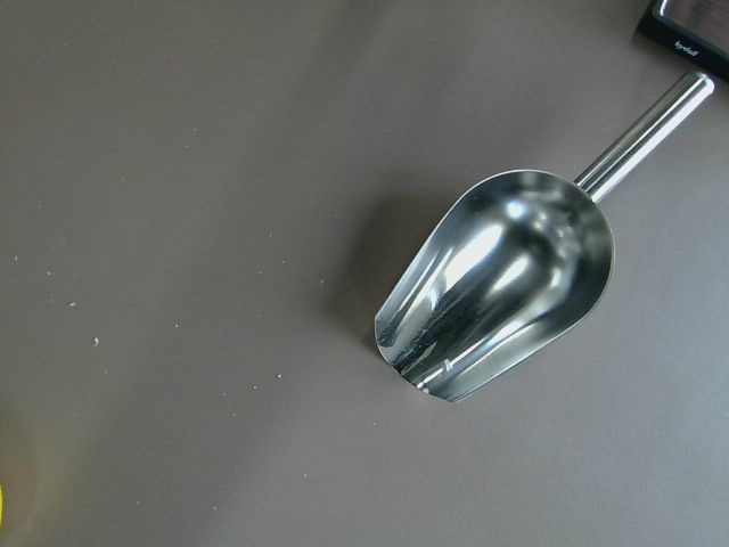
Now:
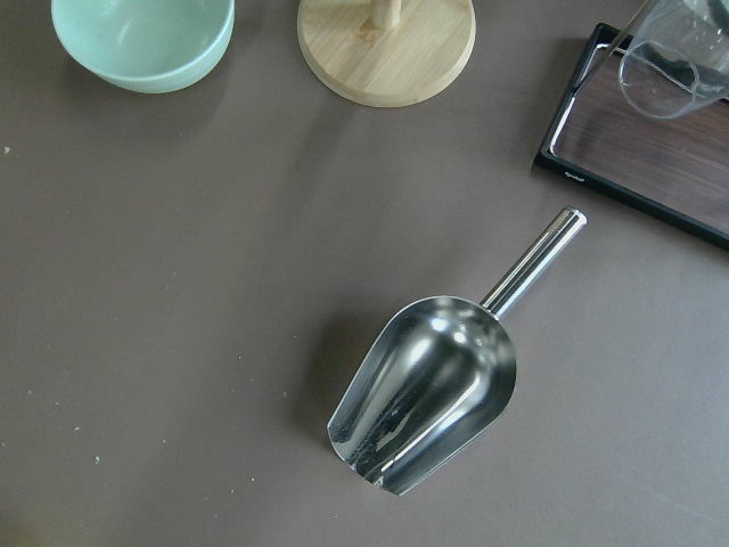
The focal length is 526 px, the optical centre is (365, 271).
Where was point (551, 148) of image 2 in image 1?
[661, 12]
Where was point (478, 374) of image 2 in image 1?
[558, 270]
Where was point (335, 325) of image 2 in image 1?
[385, 205]
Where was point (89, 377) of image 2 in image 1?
[88, 245]
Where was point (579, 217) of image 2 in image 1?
[706, 83]
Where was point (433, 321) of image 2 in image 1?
[509, 205]
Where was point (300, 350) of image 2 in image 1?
[342, 231]
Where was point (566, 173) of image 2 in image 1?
[677, 44]
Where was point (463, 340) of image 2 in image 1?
[541, 229]
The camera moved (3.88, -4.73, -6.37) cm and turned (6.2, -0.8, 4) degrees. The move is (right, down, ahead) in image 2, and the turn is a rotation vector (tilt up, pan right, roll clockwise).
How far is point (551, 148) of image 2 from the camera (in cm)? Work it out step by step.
Match in image 1: (661, 12)
Lens distortion: small
With the camera's turn undone = (661, 12) rotated by (-6.2, 0.8, -4) degrees = (640, 59)
Shift in x = 640 - 551 = 89 px
Pixels from centre = 640 - 365 = 275 px
Depth = (focal length * move right - pixels from centre * move ahead) / shift = (526 * 3.88 - 275 * (-6.37)) / 89 = (2040.88 - (-1751.75)) / 89 = 3792.63 / 89 = 42.6 cm
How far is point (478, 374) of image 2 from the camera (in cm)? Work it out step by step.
Match in image 1: (558, 270)
Lens distortion: small
With the camera's turn undone = (558, 270) rotated by (-6.2, 0.8, -4) degrees = (569, 313)
Shift in x = 569 - 478 = 91 px
Pixels from centre = 569 - 365 = 204 px
Depth = (focal length * move right - pixels from centre * move ahead) / shift = (526 * 3.88 - 204 * (-6.37)) / 91 = (2040.88 - (-1299.48)) / 91 = 3340.36 / 91 = 36.7 cm
